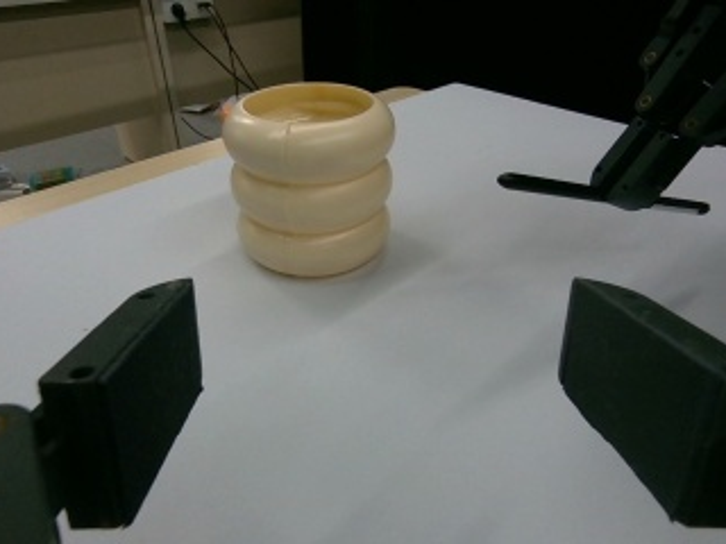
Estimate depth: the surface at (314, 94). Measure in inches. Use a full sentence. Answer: The surface at (314, 94) appears at a camera distance of 12.9 inches.
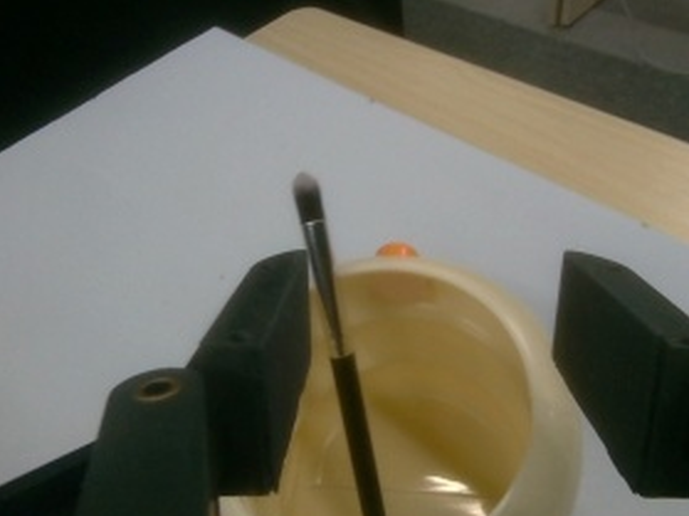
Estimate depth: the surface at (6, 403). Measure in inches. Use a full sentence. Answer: The surface at (6, 403) appears at a camera distance of 10.9 inches.
